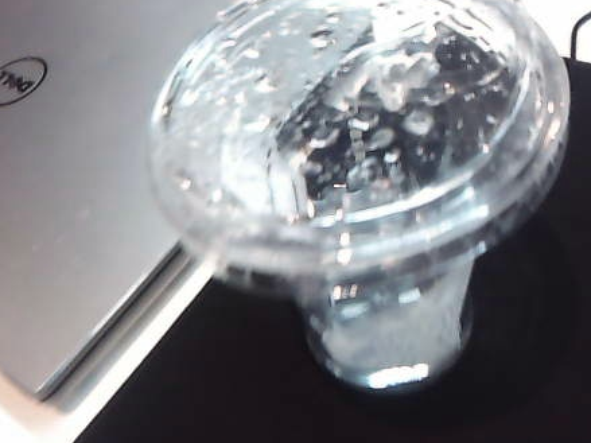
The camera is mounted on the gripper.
1. What is the distance between the camera and the spot at x=35, y=197 in inches?
10.9 in, roughly.
2. I'd like the distance from the camera to the spot at x=470, y=80. Measure in inches.
About 4.8 in from the camera.
3. Find the distance between the spot at x=240, y=304 and the camera. Measure in inches.
The spot at x=240, y=304 sits about 9.1 in away.
4. nearer the camera? the spot at x=54, y=252 or the spot at x=28, y=147
The spot at x=54, y=252 is closer.
5. How far away from the viewer does the spot at x=446, y=295 sit in inches?
Its depth is about 5.3 in.
6. distance camera the spot at x=225, y=183
Measure in inches.
Close to 4.9 in.
